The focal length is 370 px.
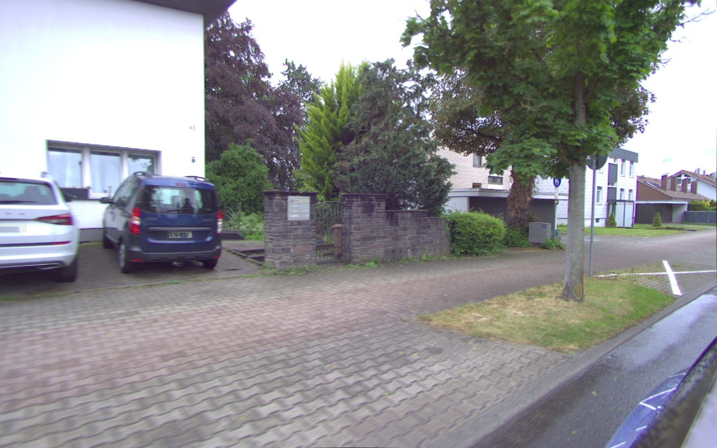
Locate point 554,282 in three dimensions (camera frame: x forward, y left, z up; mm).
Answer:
(7432, -4025, -1219)

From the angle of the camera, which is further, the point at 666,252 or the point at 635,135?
the point at 635,135

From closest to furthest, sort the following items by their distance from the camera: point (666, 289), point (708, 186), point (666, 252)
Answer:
point (666, 289)
point (666, 252)
point (708, 186)

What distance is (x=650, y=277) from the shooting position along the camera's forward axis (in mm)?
8864

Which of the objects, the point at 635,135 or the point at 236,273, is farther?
the point at 635,135

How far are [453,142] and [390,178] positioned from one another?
8941 millimetres

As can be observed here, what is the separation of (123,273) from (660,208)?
47.5 meters

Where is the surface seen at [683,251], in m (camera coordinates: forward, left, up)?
(15.14, -13.46, -1.25)

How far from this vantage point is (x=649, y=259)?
482 inches

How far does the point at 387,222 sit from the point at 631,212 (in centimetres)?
3537

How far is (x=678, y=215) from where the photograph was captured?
41.8m

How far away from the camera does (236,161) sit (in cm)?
1666

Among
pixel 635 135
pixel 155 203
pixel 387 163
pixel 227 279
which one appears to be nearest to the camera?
pixel 227 279

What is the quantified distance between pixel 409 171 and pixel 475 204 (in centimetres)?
1059

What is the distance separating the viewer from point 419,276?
7734 millimetres

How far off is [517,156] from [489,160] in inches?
27.6

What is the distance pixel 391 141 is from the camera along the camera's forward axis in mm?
12351

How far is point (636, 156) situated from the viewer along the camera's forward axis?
37.5m

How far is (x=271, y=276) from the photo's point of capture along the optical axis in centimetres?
722

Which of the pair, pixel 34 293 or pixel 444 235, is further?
pixel 444 235

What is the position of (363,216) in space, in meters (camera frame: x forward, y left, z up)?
(9.15, -0.25, 0.07)

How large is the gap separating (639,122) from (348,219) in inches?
563

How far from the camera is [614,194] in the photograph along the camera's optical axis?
1365 inches
